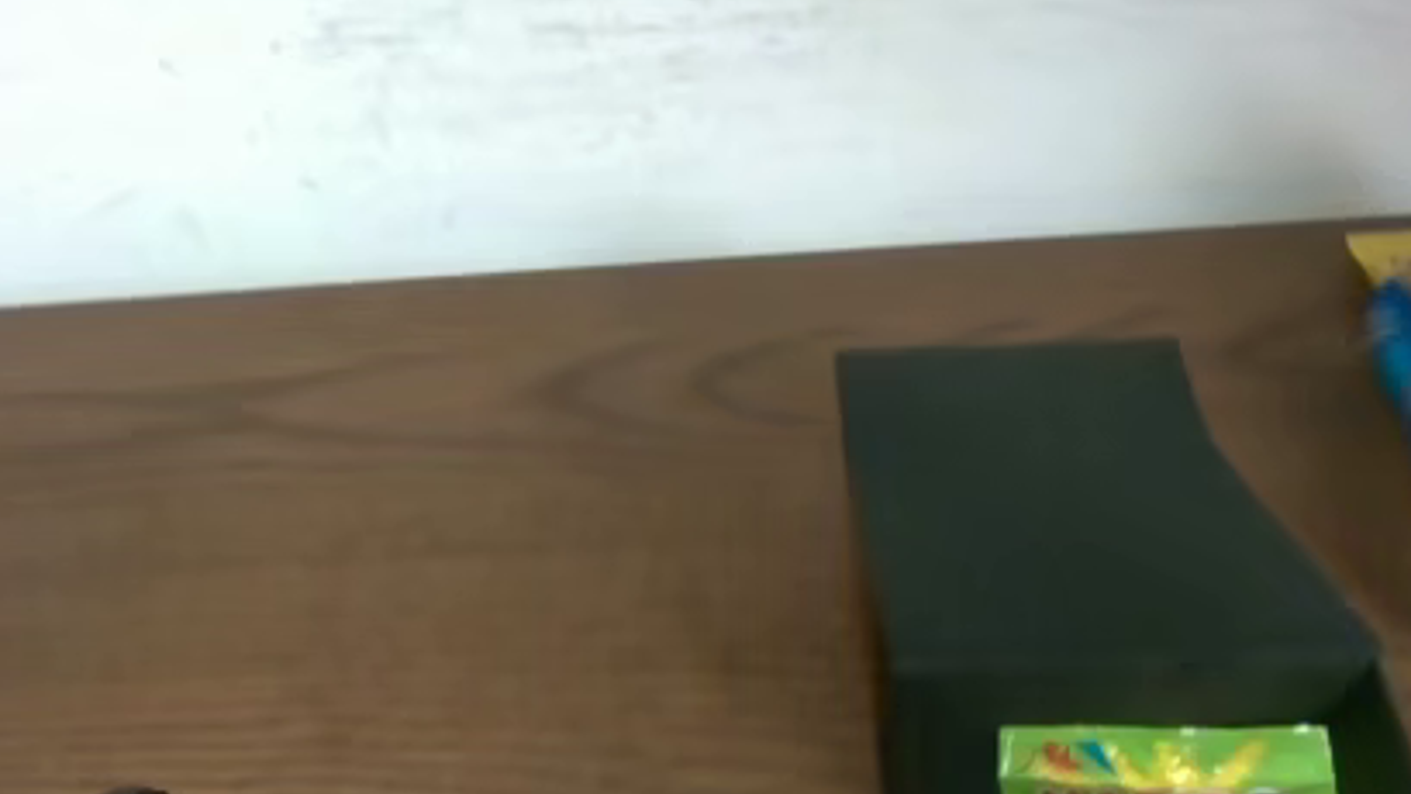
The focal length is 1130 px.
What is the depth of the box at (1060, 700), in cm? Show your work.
Real span ≈ 20.6 cm
Endpoints: (879, 721), (1377, 665)
Span in the image = √((1377 - 879)² + (721 - 665)²) = 501 px
Depth = focal length × real span / span in the image = 1130 × 20.6 / 501 = 46.5 cm
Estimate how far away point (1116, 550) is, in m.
0.53
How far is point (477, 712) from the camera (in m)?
0.55
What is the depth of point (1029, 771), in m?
0.49
